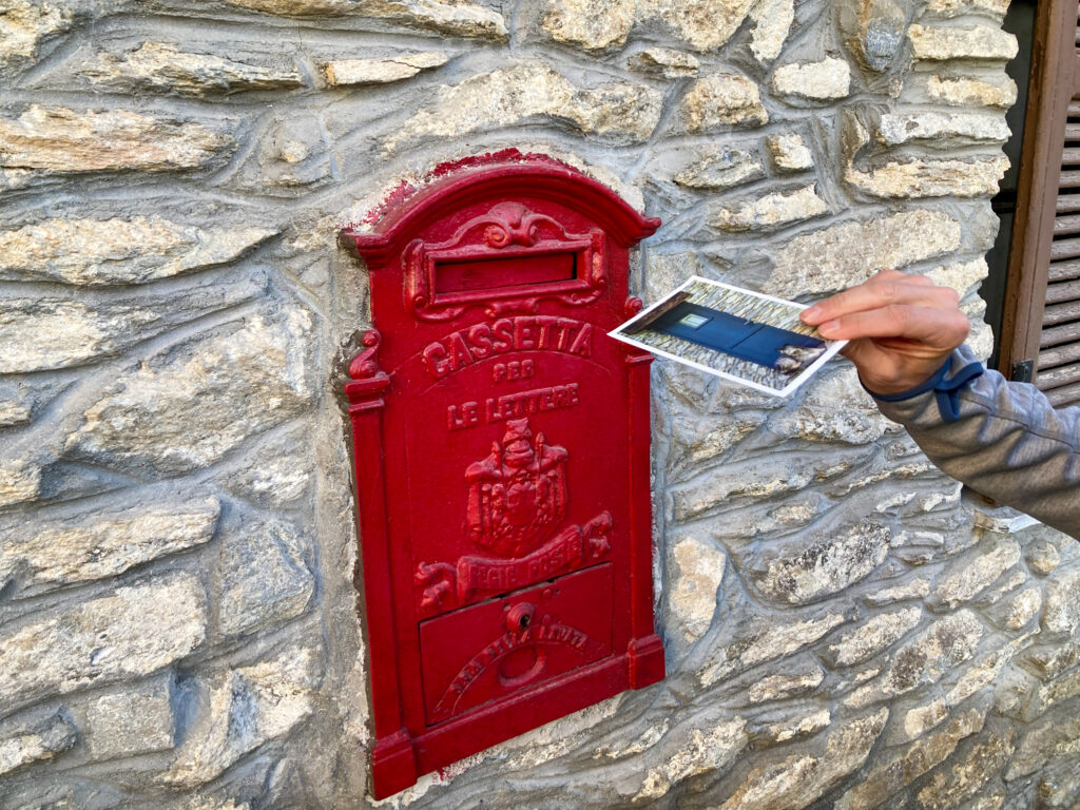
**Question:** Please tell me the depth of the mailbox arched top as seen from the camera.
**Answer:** 34.2 inches

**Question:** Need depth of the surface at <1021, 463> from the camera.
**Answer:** 33.6 inches

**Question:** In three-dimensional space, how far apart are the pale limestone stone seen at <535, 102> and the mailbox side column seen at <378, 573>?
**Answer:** 14.3 inches

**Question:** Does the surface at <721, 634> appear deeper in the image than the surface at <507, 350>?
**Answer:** yes

